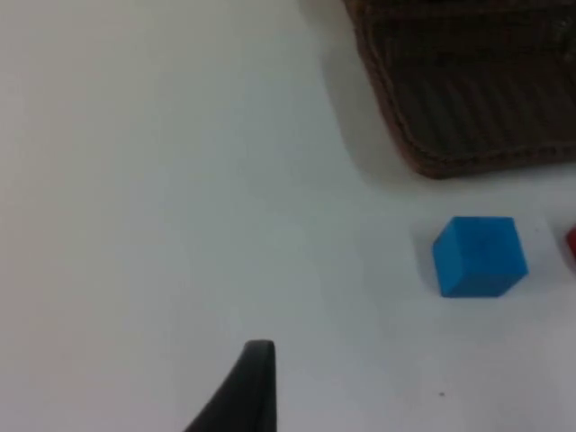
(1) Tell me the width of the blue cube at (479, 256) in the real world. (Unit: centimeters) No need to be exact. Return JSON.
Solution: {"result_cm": 7}
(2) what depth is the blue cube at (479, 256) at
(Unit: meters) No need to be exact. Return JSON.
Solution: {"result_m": 0.41}
